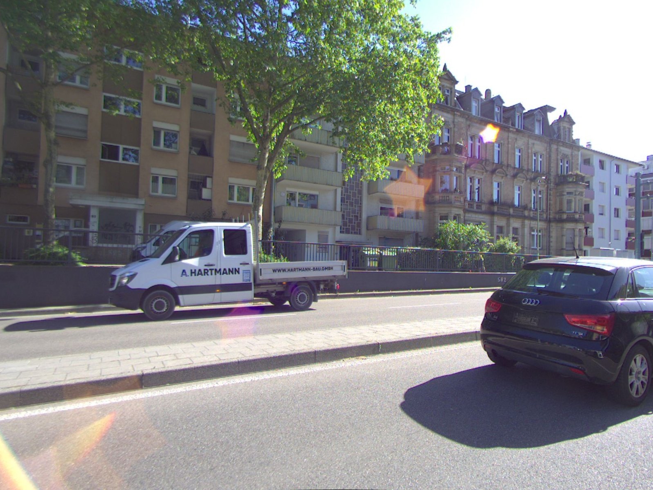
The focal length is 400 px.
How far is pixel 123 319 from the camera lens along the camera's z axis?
9.03 meters

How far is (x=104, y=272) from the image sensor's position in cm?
1203

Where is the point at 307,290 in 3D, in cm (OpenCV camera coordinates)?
(-52, 125, 1149)

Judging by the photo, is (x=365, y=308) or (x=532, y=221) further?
(x=532, y=221)

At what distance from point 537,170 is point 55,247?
4370cm

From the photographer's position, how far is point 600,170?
49.1 metres

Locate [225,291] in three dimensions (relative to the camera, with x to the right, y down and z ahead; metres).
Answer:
(-2.56, 1.13, 10.28)

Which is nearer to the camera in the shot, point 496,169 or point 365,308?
point 365,308

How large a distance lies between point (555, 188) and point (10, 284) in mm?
47917

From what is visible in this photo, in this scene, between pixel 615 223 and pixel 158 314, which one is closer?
pixel 158 314

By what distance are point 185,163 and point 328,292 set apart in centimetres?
1795

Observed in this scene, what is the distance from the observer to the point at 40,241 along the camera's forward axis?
1824 cm

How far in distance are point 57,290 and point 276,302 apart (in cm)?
602

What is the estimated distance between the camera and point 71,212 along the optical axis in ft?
76.0

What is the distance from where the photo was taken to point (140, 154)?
24.8 m

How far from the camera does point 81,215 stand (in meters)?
23.4

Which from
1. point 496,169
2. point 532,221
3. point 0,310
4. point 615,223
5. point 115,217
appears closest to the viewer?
point 0,310

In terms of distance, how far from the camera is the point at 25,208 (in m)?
22.2

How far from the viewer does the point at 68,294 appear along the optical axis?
11.6 metres

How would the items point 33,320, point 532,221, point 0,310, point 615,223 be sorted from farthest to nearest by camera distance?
point 615,223 → point 532,221 → point 0,310 → point 33,320

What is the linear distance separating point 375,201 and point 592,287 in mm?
29381

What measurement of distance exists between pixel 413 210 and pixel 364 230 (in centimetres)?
534

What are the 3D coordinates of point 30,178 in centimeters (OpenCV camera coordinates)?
(-1583, -343, 2225)
